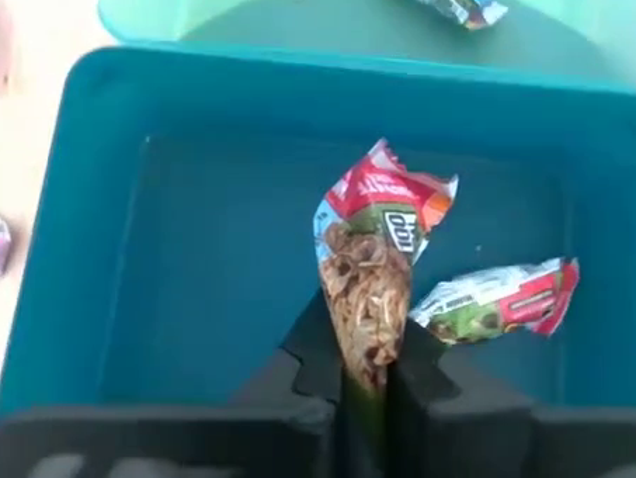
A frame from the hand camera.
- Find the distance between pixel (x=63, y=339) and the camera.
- 201 mm
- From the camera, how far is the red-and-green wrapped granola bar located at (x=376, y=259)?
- 81 mm
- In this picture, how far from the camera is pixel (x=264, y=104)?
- 224 mm
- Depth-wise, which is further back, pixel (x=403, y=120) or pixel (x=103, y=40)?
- Pixel (x=103, y=40)
